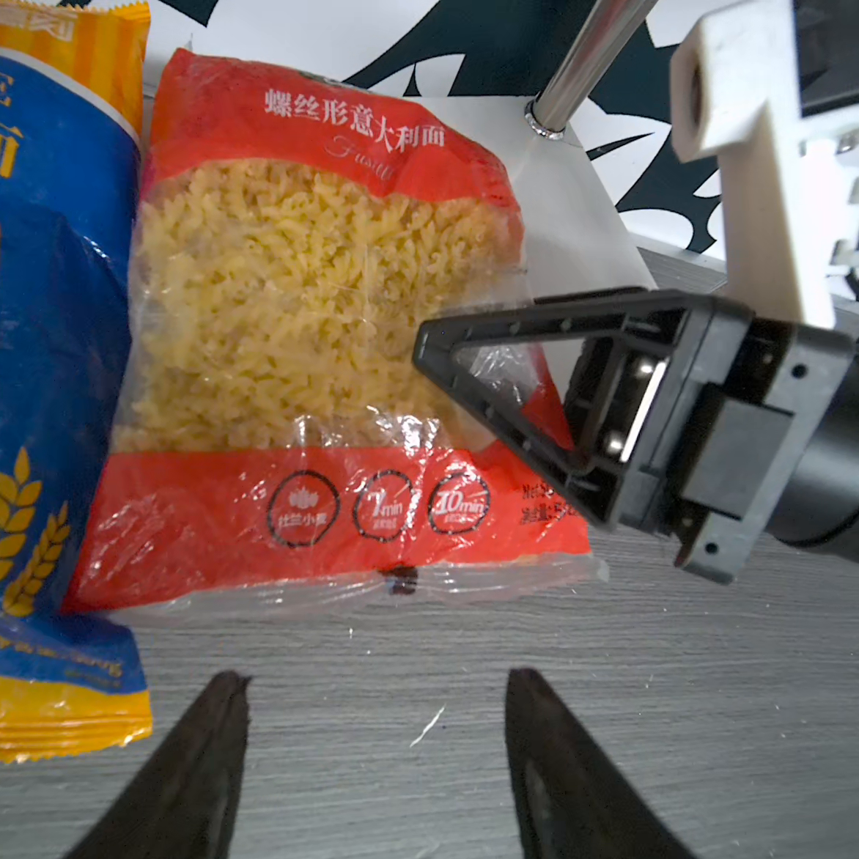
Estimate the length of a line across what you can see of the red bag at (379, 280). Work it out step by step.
Actual size ≈ 18.5 cm
Edge pixels: (327, 583), (411, 103)
Size in the image = √((411 − 327)² + (583 − 103)²) = 487 px
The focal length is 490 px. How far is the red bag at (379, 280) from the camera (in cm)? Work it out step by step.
Distance = focal length × actual size / size in the image = 490 × 18.5 / 487 = 18.6 cm
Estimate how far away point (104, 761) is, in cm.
19.7
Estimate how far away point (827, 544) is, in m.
0.14
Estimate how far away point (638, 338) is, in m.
0.13
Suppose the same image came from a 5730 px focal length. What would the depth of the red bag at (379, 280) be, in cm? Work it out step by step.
Distance = focal length × actual size / size in the image = 5730 × 18.5 / 487 = 217.7 cm
